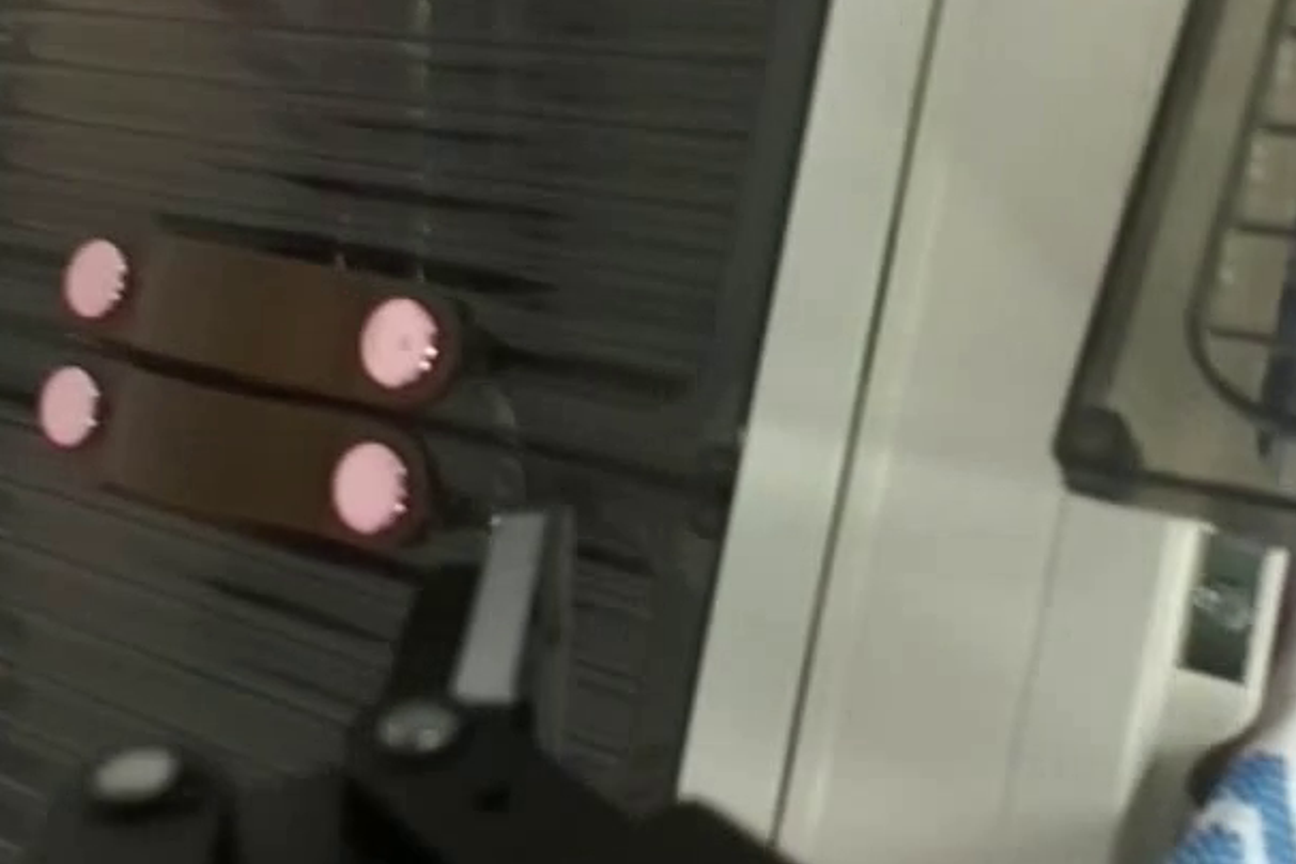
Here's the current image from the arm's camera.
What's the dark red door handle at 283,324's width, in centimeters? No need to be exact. Around 2 centimeters
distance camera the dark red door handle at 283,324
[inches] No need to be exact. Around 11 inches
